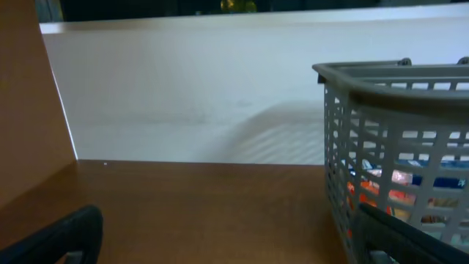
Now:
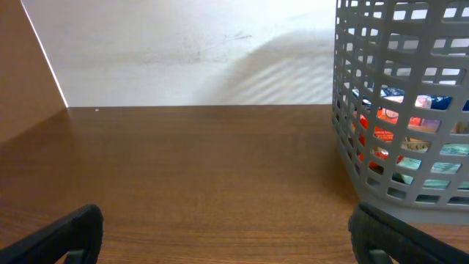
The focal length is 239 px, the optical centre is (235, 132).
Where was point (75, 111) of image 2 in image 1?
[84, 163]
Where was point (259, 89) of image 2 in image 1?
[258, 149]
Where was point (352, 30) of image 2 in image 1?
[337, 119]
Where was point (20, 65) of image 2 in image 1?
[42, 123]
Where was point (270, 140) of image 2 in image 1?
[268, 202]
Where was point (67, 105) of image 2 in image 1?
[77, 158]
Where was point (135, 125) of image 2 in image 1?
[142, 181]
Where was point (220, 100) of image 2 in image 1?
[222, 158]
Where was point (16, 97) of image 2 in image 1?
[34, 153]
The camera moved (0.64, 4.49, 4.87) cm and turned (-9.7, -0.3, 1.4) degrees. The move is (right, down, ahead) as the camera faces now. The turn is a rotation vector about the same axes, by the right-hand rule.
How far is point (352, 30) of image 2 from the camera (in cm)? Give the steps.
Same point in image 1: (337, 119)
Lens distortion: small
Without the rotation = (337, 119) rotated by (9.7, 0.3, -1.4) degrees = (340, 75)
Parallax in y = 75 - 30 = 45 px
Pixels from centre = 75 - 132 = -57 px
Depth = (focal length · move down - pixels from centre · move ahead) / parallax = (239 · 4.49 - (-57) · 4.87) / 45 = (1073.11 - (-277.59)) / 45 = 1350.7 / 45 = 30.0 cm
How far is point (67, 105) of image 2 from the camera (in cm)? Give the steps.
Same point in image 1: (77, 158)
Lens distortion: small
Without the rotation = (77, 158) rotated by (9.7, 0.3, -1.4) degrees = (80, 121)
Parallax in y = 121 - 105 = 16 px
Pixels from centre = 121 - 132 = -11 px
Depth = (focal length · move down - pixels from centre · move ahead) / parallax = (239 · 4.49 - (-11) · 4.87) / 16 = (1073.11 - (-53.57)) / 16 = 1126.68 / 16 = 70.4 cm
